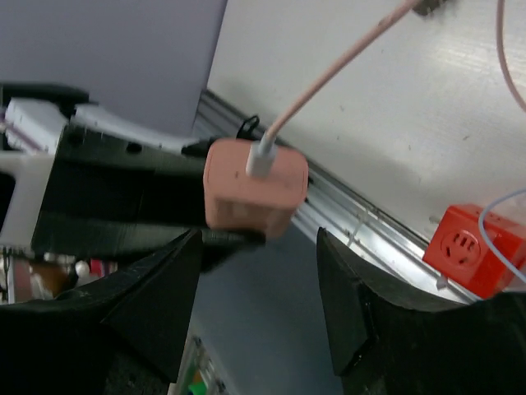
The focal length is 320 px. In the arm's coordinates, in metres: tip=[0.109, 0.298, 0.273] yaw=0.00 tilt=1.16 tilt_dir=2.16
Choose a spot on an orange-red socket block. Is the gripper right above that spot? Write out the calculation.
Orange-red socket block: at (457, 251)
Where the gripper would land: (284, 233)
Offset right in the picture ≈ 0.002 m
Offset up in the picture ≈ -0.029 m
Picture right, in the arm's axes = (cos(yaw), sin(yaw)) = (cos(0.00), sin(0.00)) = (1.000, 0.000)
Picture up, in the arm's axes = (-sin(yaw), cos(yaw)) = (0.000, 1.000)
Move = offset right × picture right + offset up × picture up = 0.002 × (1.000, 0.000) + (-0.029) × (0.000, 1.000) = (0.002, -0.029) m
New position = tip + move = (0.109, 0.298) + (0.002, -0.029) = (0.111, 0.269) m
Distance to move = √(0.002² + (-0.029)²) = 0.029 m
Lined up (within 0.02 m)? 0.029 ≥ 0.02, so no
